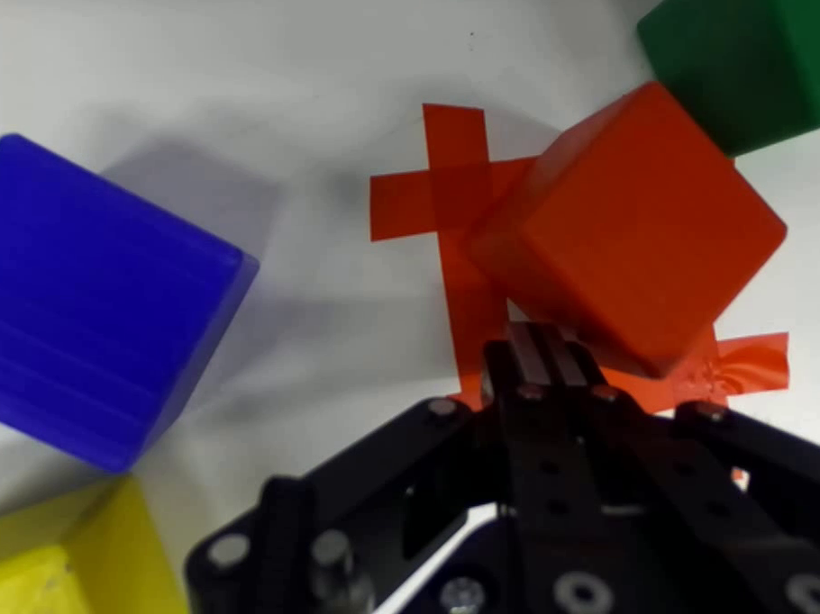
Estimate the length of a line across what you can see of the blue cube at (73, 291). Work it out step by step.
Actual span ≈ 4.8 cm
Edge pixels: (5, 423), (125, 191)
Span in pixels = sqrt((125 - 5)^2 + (423 - 191)^2) = 261 px
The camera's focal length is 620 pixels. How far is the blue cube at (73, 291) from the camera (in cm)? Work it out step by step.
Distance from the camera = focal length * actual span / span in pixels = 620 * 4.8 / 261 = 11.4 cm
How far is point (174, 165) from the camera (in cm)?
16.7
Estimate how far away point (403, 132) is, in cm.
17.8
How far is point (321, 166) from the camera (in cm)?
17.4
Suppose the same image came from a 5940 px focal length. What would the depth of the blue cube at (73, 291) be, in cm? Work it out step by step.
Distance from the camera = focal length * actual span / span in pixels = 5940 * 4.8 / 261 = 109.2 cm
